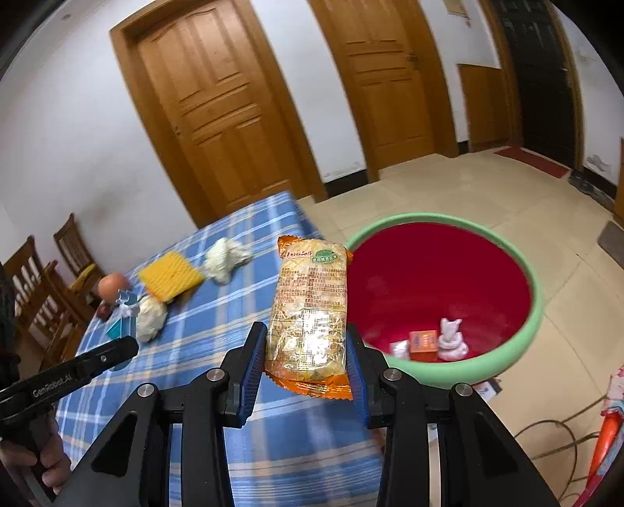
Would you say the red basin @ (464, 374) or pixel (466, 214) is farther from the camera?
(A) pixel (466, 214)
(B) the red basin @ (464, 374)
(A)
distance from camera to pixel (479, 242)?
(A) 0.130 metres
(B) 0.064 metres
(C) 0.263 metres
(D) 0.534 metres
(C)
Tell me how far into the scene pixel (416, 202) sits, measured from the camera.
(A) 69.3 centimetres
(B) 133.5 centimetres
(B)
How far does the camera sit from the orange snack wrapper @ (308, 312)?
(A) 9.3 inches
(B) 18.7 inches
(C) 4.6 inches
(C)
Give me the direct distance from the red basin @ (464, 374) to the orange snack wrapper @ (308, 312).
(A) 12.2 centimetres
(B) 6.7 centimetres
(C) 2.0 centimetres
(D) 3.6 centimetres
(A)
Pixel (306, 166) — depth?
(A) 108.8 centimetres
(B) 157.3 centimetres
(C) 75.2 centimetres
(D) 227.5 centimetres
(B)
